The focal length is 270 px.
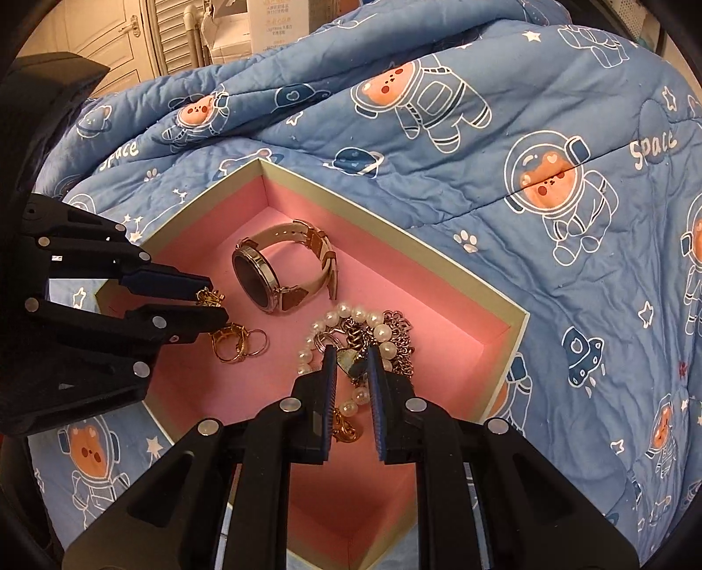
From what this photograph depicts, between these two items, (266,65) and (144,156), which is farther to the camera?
(144,156)

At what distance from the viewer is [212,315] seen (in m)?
0.13

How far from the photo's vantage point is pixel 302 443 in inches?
2.61

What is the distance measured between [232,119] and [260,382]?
0.25 metres

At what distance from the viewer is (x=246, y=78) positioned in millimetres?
194

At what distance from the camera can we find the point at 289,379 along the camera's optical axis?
0.464 feet

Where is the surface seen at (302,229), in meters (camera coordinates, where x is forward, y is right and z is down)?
(0.178, -0.032, -0.036)

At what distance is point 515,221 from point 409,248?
0.10 meters

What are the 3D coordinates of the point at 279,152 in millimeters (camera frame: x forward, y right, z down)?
(236, -70, -128)

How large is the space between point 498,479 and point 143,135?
379 millimetres

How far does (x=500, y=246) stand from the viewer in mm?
182

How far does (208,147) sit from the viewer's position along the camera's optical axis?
23.8 centimetres

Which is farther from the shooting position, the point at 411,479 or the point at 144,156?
the point at 144,156

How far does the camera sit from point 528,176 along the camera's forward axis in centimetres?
15.6

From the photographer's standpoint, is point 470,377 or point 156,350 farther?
point 470,377

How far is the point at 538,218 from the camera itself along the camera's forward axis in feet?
0.53

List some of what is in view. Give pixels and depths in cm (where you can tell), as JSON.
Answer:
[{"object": "cream strap", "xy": [315, 283], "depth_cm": 15.2}, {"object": "silver chain", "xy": [399, 337]}, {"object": "gold brooch", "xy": [209, 298], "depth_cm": 14.3}, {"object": "pearl bracelet", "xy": [351, 314]}, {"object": "pink-lined box", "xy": [438, 262], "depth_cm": 13.4}]

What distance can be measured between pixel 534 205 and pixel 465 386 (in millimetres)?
139
